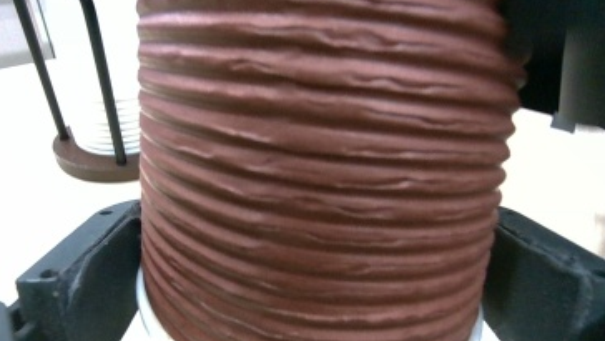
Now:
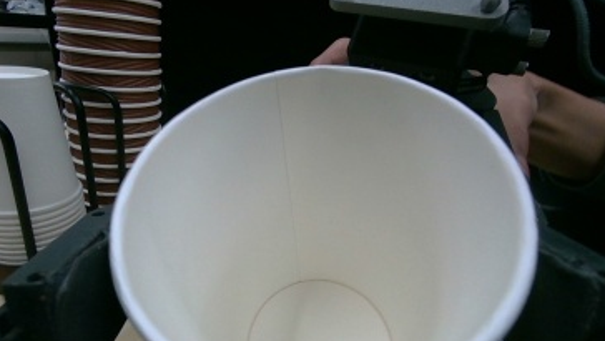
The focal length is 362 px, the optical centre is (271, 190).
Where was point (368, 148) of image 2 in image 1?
out of view
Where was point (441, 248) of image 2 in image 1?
out of view
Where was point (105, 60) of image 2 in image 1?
out of view
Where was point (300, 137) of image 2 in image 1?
out of view
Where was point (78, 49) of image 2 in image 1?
out of view
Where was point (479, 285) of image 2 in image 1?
out of view
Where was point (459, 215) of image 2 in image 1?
out of view
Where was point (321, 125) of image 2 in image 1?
out of view
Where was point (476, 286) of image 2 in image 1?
out of view
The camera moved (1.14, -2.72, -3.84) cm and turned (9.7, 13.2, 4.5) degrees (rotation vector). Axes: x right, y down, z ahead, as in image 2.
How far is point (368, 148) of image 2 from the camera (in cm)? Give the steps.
Same point in image 1: out of view, so can't triangulate
Depth by eye ≈ 9.8 cm
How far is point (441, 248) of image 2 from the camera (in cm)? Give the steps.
Same point in image 1: out of view, so can't triangulate
Depth by eye ≈ 8.6 cm
